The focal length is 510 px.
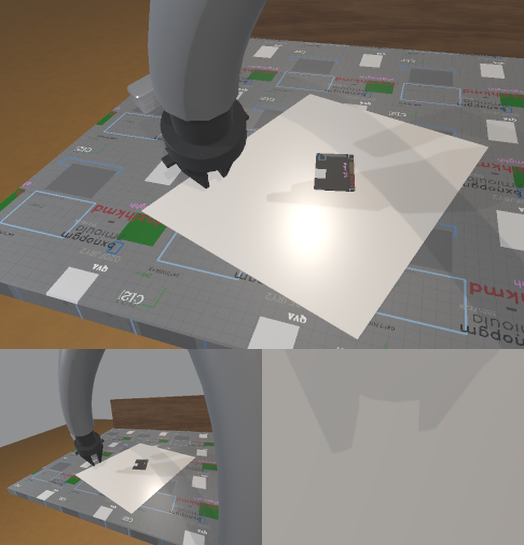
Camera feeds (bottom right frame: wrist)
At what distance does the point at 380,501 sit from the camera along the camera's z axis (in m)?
0.156

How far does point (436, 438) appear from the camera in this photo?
0.162m

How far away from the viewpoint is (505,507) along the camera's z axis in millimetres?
167

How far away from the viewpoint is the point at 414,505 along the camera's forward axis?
6.25 inches

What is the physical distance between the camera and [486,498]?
6.52 inches
